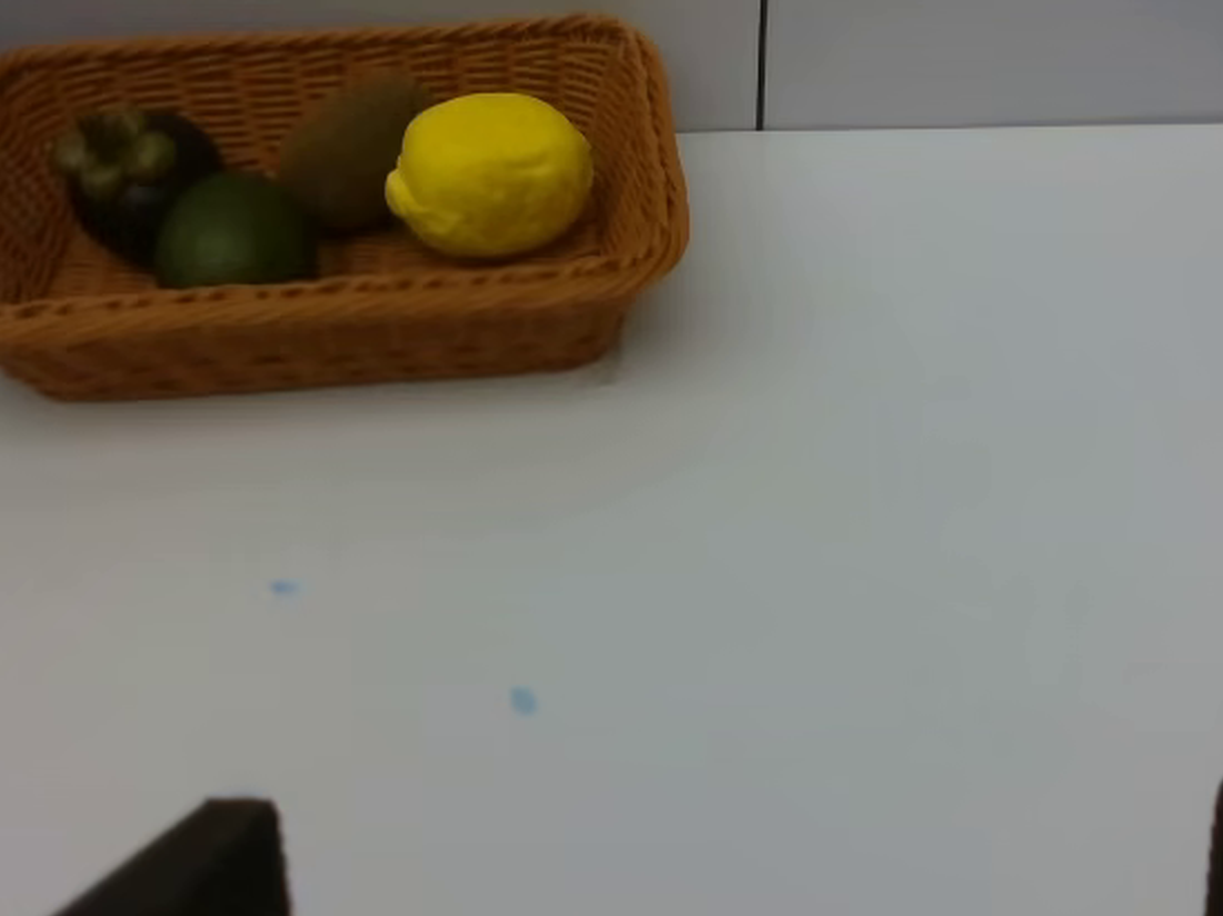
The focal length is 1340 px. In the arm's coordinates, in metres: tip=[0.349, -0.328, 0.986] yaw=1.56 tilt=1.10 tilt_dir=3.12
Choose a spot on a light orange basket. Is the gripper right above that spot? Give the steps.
Light orange basket: pixel (330, 332)
Spot straight below the gripper: below the picture
Error right in the picture ~ -0.138 m
Error up in the picture ~ 0.327 m
Picture right, in the arm's axes = (cos(yaw), sin(yaw)) = (cos(1.56), sin(1.56)) = (0.011, 1.000)
Picture up, in the arm's axes = (-sin(yaw), cos(yaw)) = (-1.000, 0.011)
Move = error right * picture right + error up * picture up = -0.138 * (0.011, 1.000) + 0.327 * (-1.000, 0.011) = (-0.329, -0.134) m
New position = tip + move = (0.349, -0.328) + (-0.329, -0.134) = (0.020, -0.462) m
Length of the move = sqrt((-0.329)**2 + (-0.134)**2) = 0.355 m
Lined up (within 0.02 m)? 0.355 >= 0.02, so no
